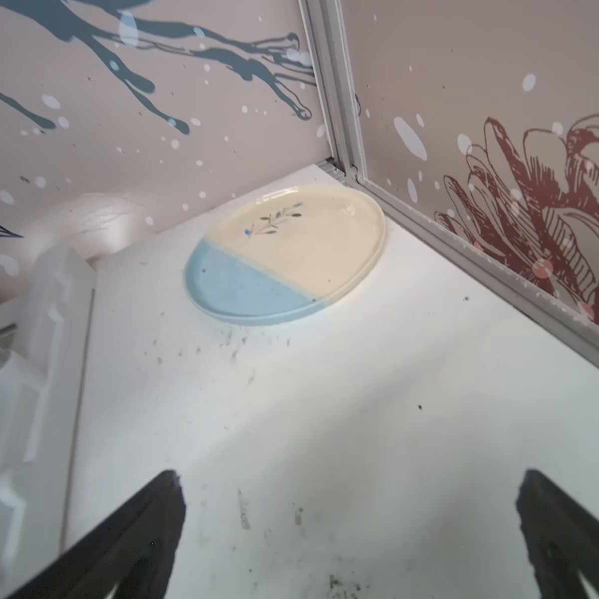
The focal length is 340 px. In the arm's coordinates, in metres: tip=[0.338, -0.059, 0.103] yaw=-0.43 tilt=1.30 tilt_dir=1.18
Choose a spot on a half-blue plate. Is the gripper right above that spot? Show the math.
Half-blue plate: pixel (283, 253)
Going straight down, the gripper lands at: (382, 569)
Error right in the picture ≈ -0.082 m
Error up in the picture ≈ 0.241 m
Picture right, in the arm's axes = (cos(yaw), sin(yaw)) = (cos(-0.43), sin(-0.43)) = (0.909, -0.417)
Picture up, in the arm's axes = (-sin(yaw), cos(yaw)) = (0.417, 0.909)
Move = error right · picture right + error up · picture up = -0.082 · (0.909, -0.417) + 0.241 · (0.417, 0.909) = (0.026, 0.253) m
Target = tip + move = (0.338, -0.059) + (0.026, 0.253) = (0.364, 0.194) m
Distance to move = √(0.026² + 0.253²) = 0.254 m
Lined up (within 0.02 m)? 0.254 ≥ 0.02, so no
